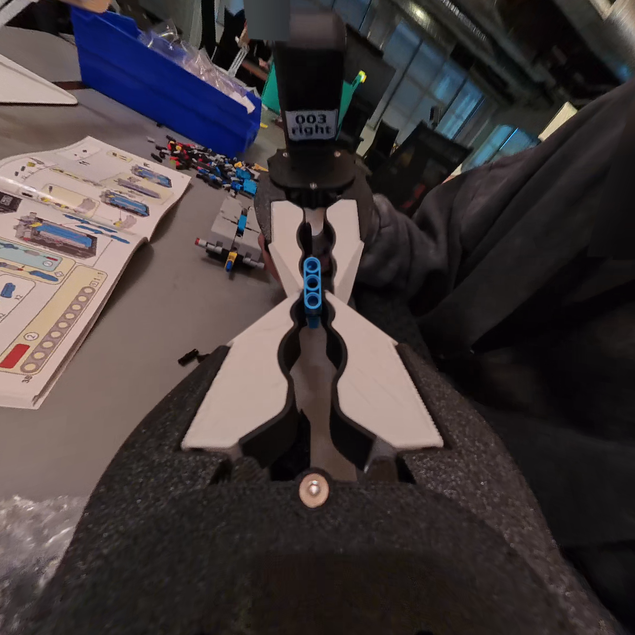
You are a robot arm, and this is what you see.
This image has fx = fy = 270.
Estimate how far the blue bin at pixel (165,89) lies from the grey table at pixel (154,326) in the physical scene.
19.7 in.

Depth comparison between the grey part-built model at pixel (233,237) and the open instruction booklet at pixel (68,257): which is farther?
The grey part-built model.

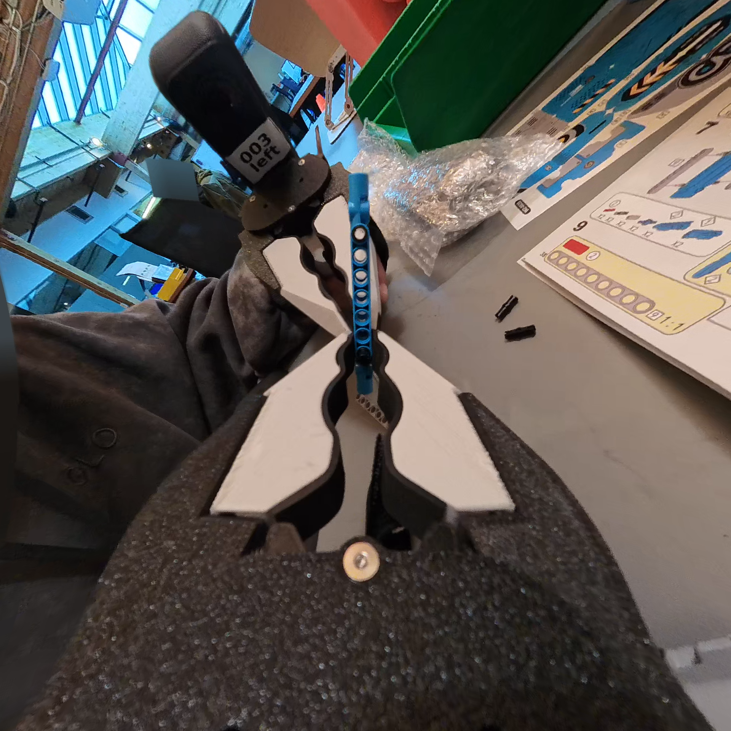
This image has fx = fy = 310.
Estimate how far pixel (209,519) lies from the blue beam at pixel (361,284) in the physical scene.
3.6 in.

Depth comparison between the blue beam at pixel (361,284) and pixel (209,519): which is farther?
The blue beam at pixel (361,284).

